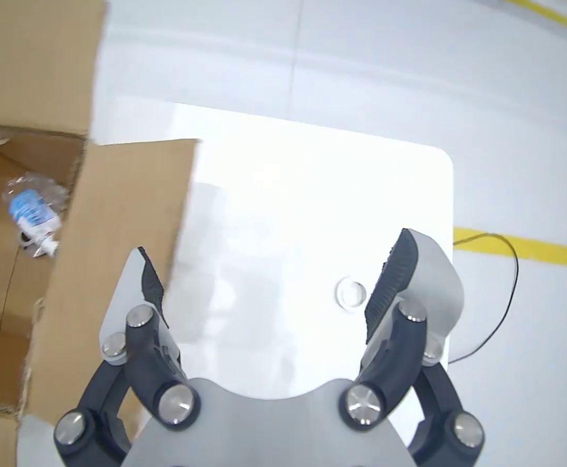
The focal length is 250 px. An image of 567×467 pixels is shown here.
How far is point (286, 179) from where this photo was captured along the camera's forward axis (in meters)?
0.387

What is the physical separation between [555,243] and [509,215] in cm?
26.6

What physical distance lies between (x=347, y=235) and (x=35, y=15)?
0.414 m

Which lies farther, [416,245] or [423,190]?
[423,190]

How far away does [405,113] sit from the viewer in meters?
1.116

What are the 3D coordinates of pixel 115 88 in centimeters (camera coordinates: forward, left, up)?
(99.1, 70.0, 59.6)

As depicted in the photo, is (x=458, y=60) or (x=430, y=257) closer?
(x=430, y=257)

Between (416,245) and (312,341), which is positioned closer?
(416,245)

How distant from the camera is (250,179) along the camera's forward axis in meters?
0.383

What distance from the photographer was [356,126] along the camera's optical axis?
1.074 m

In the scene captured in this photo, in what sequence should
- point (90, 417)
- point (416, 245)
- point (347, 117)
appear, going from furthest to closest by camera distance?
point (347, 117)
point (416, 245)
point (90, 417)

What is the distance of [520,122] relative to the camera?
1185mm

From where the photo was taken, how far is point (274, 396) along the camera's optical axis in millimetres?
345

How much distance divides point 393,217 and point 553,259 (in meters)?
1.249

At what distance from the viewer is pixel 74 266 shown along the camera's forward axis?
0.200 meters

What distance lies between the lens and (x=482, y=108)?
1170mm

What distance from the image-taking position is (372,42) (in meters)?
1.173

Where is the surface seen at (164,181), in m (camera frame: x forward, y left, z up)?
(0.177, 0.084, 0.035)

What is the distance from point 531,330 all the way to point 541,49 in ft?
5.306

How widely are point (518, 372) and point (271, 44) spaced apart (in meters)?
1.735

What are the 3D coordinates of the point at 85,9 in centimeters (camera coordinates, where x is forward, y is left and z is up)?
(18.8, 16.8, 18.9)

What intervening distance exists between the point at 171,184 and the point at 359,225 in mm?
288

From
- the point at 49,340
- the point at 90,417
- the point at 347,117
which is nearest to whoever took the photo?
the point at 90,417
